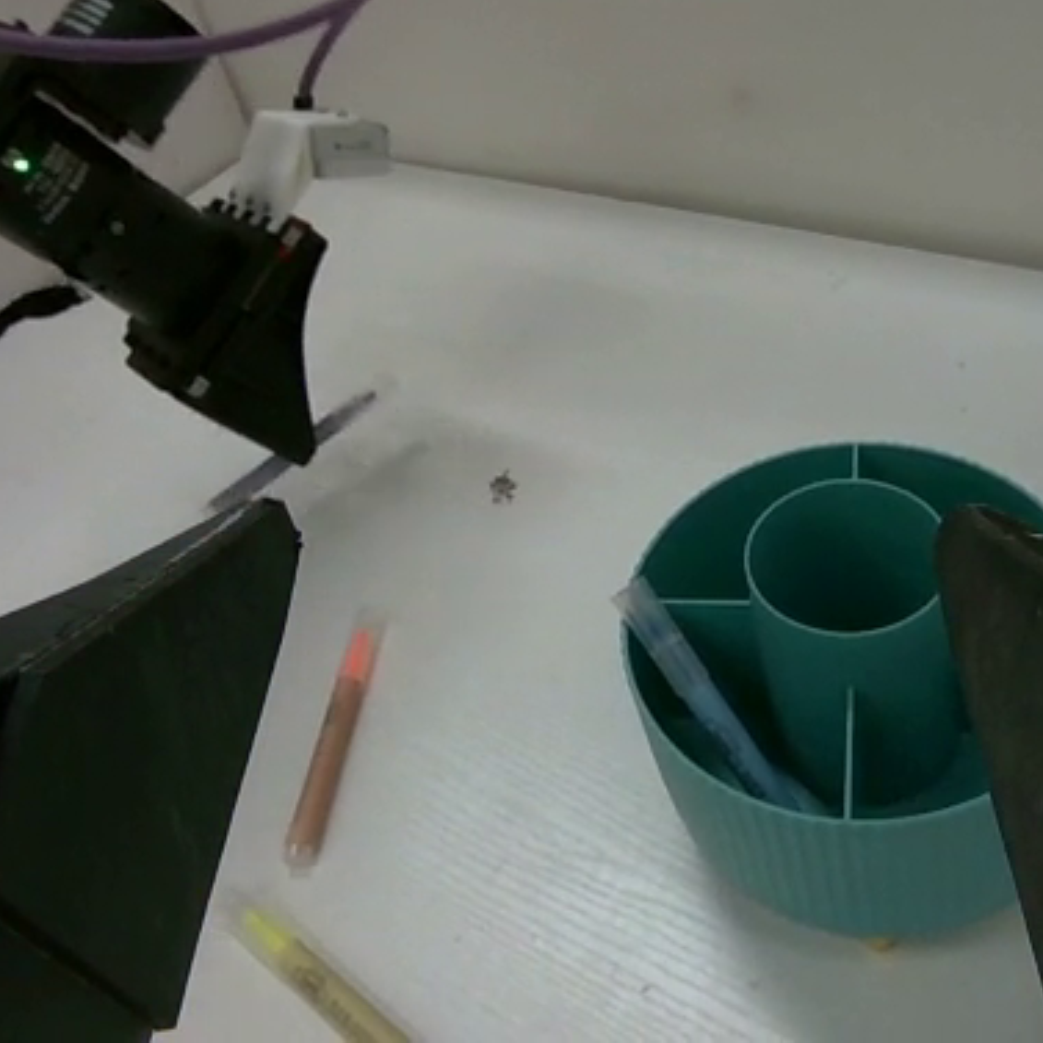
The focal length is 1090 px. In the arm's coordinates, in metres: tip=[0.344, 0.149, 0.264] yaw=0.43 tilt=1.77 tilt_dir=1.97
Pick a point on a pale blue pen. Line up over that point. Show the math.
Pale blue pen: at (695, 690)
Going straight down, the gripper lands: below the image
Gap right in the image ≈ -0.009 m
Gap up in the image ≈ 0.107 m
Image right, in the arm's axes = (cos(yaw), sin(yaw)) = (cos(0.43), sin(0.43)) = (0.909, 0.417)
Image up, in the arm's axes = (-sin(yaw), cos(yaw)) = (-0.417, 0.909)
Move = gap right × image right + gap up × image up = -0.009 × (0.909, 0.417) + 0.107 × (-0.417, 0.909) = (-0.053, 0.094) m
Goal = tip + move = (0.344, 0.149) + (-0.053, 0.094) = (0.291, 0.243) m
Distance to move = √((-0.053)² + 0.094²) = 0.108 m
Lined up before moving (within 0.02 m)? 0.108 ≥ 0.02, so no
